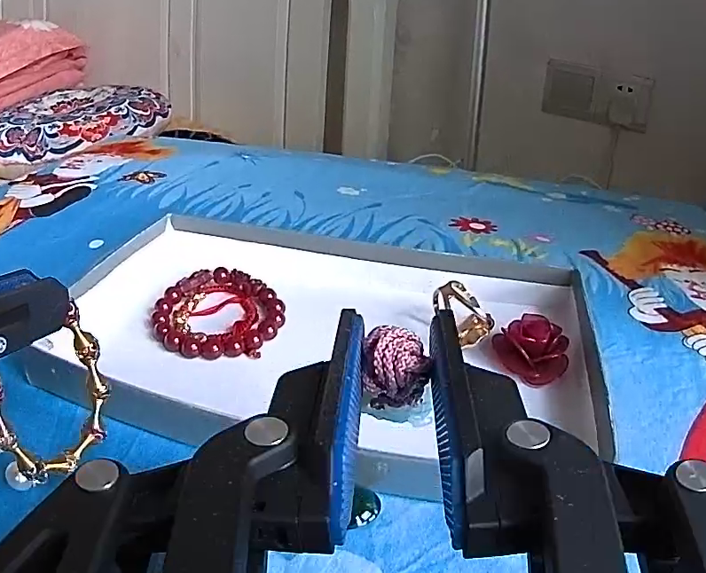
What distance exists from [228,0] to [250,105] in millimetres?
215

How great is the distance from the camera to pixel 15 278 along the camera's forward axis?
166mm

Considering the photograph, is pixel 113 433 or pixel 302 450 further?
pixel 113 433

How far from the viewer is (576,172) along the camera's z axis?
0.829 m

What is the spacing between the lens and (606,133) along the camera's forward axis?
30.69 inches

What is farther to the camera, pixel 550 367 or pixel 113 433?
pixel 550 367

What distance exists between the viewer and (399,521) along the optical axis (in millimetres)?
213

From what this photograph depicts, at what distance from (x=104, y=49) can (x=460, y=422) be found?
1.369 meters

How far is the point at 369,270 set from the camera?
1.186ft

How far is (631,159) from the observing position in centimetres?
77.7

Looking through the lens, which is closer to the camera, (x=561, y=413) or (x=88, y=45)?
(x=561, y=413)

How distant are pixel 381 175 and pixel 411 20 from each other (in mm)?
446

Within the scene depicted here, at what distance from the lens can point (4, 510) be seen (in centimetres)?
19.3

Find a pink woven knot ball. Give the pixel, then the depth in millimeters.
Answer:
[394,363], 113 millimeters

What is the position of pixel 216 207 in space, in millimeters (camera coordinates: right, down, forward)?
(-123, -69, 479)

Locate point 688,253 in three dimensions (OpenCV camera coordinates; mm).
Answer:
(300, -20, 426)

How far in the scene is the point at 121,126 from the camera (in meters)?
0.782

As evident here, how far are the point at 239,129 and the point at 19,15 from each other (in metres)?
0.961
